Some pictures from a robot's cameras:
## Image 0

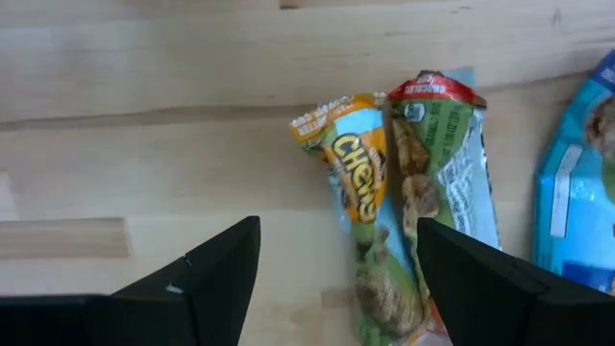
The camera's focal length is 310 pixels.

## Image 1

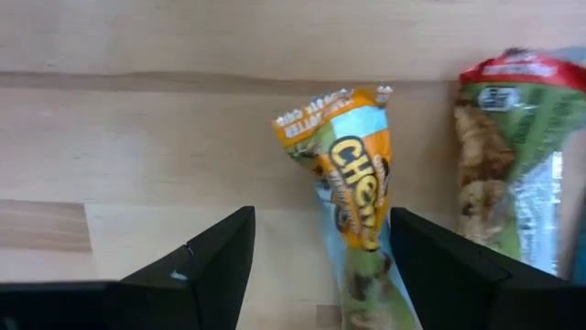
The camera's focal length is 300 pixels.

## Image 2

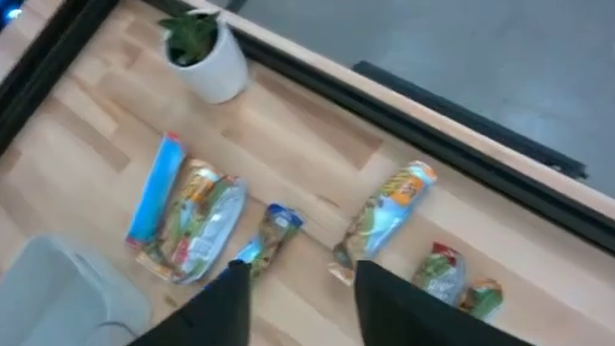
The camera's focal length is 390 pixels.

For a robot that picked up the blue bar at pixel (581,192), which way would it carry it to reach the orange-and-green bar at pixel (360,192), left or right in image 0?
left
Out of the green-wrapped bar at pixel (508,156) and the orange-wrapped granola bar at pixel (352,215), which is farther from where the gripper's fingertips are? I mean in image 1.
the green-wrapped bar
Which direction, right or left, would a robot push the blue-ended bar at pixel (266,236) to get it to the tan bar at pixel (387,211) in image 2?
right
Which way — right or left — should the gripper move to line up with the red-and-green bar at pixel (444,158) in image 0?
right
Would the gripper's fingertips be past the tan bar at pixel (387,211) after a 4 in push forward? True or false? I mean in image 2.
false
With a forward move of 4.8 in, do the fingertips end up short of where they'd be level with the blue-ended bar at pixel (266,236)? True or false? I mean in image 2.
true
